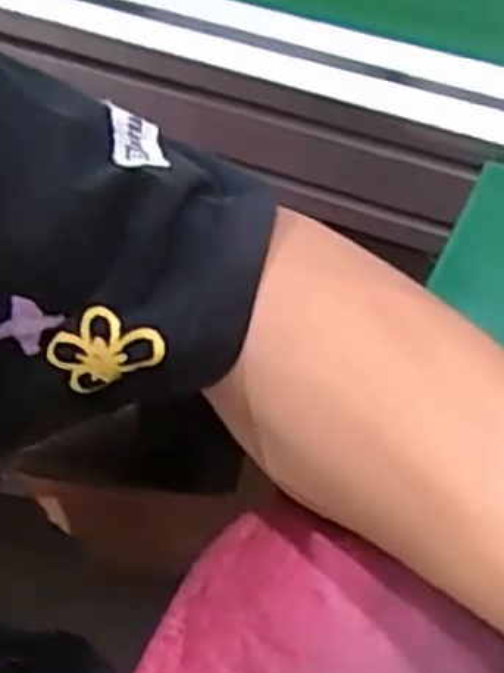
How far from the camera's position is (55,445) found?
92.1cm

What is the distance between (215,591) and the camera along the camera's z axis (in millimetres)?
292

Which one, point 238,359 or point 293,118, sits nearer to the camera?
point 238,359

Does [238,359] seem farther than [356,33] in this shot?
No

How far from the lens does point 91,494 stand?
0.93 m

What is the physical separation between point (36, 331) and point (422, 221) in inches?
8.13

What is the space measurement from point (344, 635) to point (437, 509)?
0.213 feet

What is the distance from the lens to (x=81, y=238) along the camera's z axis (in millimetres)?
284

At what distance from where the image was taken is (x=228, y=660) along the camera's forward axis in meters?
0.28

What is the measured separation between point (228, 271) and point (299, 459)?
0.219 feet

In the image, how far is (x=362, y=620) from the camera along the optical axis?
278 millimetres

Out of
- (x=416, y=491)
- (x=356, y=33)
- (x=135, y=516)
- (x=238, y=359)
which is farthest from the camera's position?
(x=135, y=516)

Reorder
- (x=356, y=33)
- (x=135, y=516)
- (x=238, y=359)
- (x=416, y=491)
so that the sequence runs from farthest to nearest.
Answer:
(x=135, y=516) > (x=356, y=33) > (x=238, y=359) > (x=416, y=491)

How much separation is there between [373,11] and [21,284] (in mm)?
259

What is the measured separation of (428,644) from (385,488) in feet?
0.18

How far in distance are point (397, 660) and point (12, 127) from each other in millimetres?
183

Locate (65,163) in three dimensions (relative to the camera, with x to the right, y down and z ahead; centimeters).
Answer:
(-5.2, -4.9, 28.8)

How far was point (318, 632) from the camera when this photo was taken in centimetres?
27.8

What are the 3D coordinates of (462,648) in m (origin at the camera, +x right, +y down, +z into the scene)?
(0.058, 0.086, 0.268)

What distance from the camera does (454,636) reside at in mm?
271

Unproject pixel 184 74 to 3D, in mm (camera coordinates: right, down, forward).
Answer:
(-29, -116, 445)

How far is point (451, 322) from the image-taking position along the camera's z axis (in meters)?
0.27
